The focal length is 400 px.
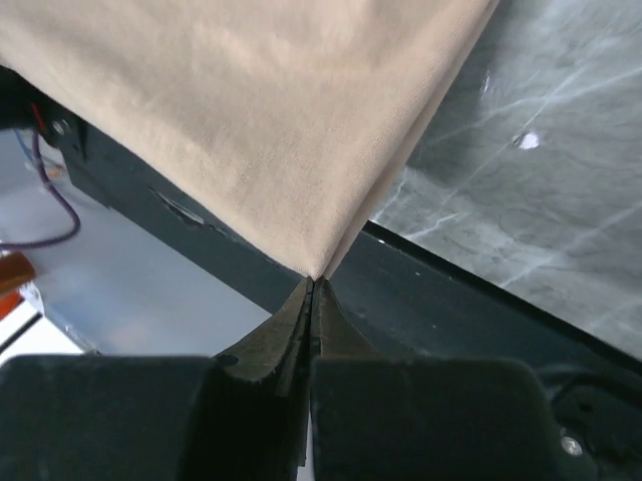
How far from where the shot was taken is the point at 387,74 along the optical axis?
146 millimetres

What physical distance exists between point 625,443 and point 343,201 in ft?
0.61

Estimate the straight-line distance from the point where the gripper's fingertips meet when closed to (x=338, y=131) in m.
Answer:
0.06

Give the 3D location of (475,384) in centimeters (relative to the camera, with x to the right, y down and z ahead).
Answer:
(1.2, 1.2, 3.2)

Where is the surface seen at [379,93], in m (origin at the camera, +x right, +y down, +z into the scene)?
(0.019, -0.054, 0.146)

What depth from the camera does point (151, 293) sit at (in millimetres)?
433

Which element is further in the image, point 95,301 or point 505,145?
point 95,301

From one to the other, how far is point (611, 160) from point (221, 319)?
12.75 inches

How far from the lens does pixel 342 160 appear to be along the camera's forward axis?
0.15 m

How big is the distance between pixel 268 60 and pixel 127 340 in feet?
1.67

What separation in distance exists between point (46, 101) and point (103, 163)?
7.8cm

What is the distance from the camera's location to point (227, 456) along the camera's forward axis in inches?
1.59

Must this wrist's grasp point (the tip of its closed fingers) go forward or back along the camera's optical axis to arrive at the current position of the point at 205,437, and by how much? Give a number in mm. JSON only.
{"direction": "back", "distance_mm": 115}

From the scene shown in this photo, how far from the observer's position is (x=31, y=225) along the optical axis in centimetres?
56.1

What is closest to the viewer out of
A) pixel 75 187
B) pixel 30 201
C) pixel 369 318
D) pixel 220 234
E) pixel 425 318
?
pixel 425 318

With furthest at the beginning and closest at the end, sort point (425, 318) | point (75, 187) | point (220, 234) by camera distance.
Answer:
point (75, 187) → point (220, 234) → point (425, 318)

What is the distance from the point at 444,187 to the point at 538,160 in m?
0.04

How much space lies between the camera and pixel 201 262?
1.115ft

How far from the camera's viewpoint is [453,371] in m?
0.03

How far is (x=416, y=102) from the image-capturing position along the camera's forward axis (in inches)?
5.50

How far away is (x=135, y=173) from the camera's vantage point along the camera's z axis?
0.33 meters

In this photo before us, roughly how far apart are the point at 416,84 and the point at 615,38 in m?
0.07

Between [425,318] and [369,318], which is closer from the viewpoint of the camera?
[425,318]

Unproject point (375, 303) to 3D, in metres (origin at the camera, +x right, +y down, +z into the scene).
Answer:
(0.030, 0.041, 0.249)

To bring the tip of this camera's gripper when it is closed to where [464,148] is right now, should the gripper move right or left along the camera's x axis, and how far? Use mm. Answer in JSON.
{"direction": "right", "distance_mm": 67}

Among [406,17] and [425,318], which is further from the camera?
[425,318]

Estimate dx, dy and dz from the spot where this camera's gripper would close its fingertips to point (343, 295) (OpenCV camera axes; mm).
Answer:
(15, 19, 112)
